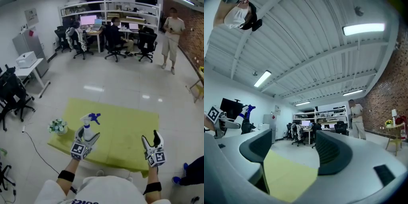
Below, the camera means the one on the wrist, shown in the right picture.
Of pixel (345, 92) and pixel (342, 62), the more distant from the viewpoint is pixel (345, 92).
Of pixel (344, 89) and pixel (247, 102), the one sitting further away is pixel (344, 89).
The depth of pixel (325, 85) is 285 centimeters.
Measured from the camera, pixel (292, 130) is 297 centimeters away.
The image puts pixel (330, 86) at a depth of 318 centimeters.
